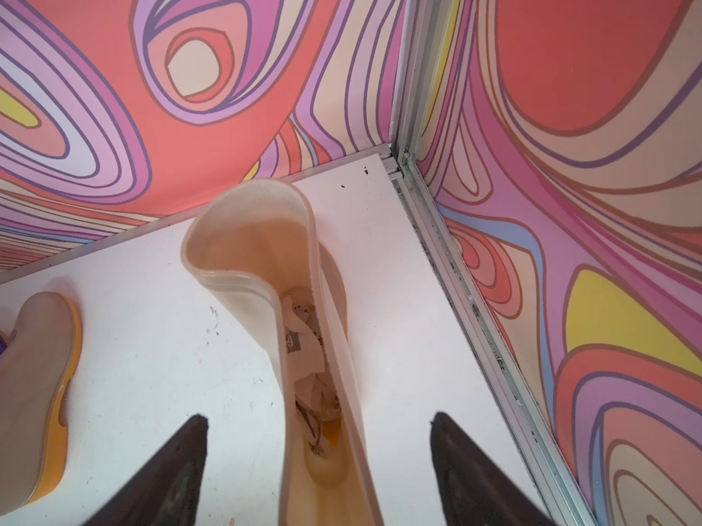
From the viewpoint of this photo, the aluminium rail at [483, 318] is 42.8 cm away.
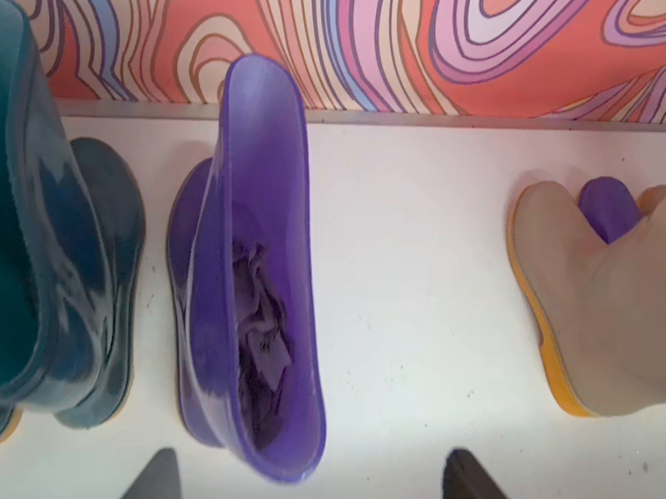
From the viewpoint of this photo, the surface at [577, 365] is 48.9 cm away.
